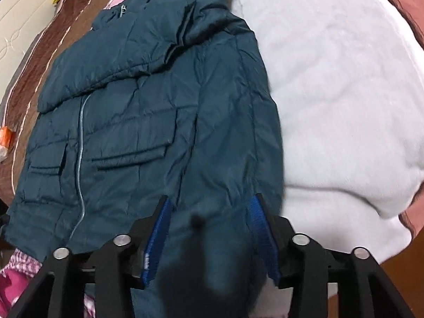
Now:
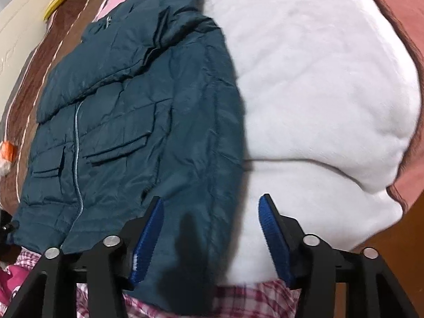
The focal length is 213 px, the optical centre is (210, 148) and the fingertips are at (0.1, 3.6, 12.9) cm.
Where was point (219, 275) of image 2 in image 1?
[250, 307]
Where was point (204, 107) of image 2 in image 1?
[238, 123]
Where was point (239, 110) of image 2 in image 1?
[278, 131]
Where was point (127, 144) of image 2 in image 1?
[141, 152]
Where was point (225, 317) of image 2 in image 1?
out of view
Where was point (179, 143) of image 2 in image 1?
[208, 162]
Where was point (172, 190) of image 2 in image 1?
[201, 217]
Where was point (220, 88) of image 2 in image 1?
[257, 102]
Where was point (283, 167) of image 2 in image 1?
[318, 196]
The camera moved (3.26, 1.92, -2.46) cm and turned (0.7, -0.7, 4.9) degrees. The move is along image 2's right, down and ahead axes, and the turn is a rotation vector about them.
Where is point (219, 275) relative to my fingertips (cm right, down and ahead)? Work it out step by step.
Same point in image 1: (250, 307)
Lens distortion: too large to triangulate
Estimated depth ≈ 14.7 cm
Right of the camera ≈ 0.7 cm
Down from the camera ≈ 10.0 cm
Offset = (right, down, depth) - fingertips = (0.7, 10.0, 14.7) - (0.1, 3.6, 12.9) = (0.6, 6.4, 1.8) cm
Between the fingers? no
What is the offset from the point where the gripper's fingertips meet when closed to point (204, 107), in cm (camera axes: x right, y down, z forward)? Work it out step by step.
Same point in image 1: (238, 123)
Lens distortion: small
Without the rotation = (238, 123) rotated by (-0.7, 0.7, -4.9) degrees = (238, 123)
Shift in x = 238 - 204 = 34 px
Pixels from centre = 238 - 210 = 28 px
Depth = (focal length · move right - pixels from centre · move ahead) / shift = (213 · 3.26 - 28 · (-2.46)) / 34 = (694.38 - (-68.88)) / 34 = 763.26 / 34 = 22.4 cm
Right of the camera = (x - centre x) · depth / focal length = (204 - 210) · 22.4 / 213 = -0.6 cm
Down from the camera = (y - centre y) · depth / focal length = (107 - 148) · 22.4 / 213 = -4.3 cm
Offset = (right, down, depth) - fingertips = (-0.6, -4.3, 22.4) - (0.1, 3.6, 12.9) = (-0.7, -7.9, 9.5) cm
Between the fingers? no
